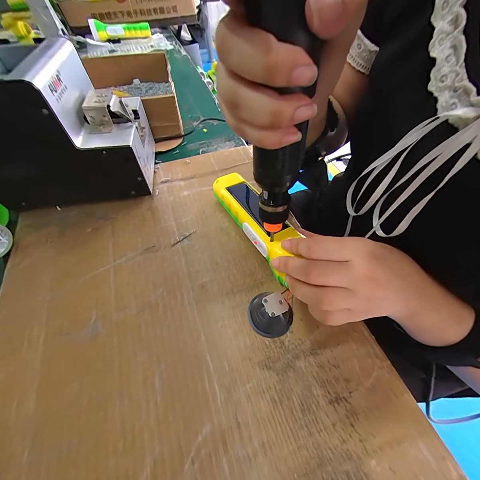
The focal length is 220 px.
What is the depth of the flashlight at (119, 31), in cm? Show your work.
Edge pixels: (90, 29), (151, 33)
True span ≈ 18.7 cm
Span in the image = √((151 − 90)² + (33 − 29)²) = 61 px
Distance = focal length × true span ÷ span in the image = 220 × 18.7 ÷ 61 = 67.4 cm
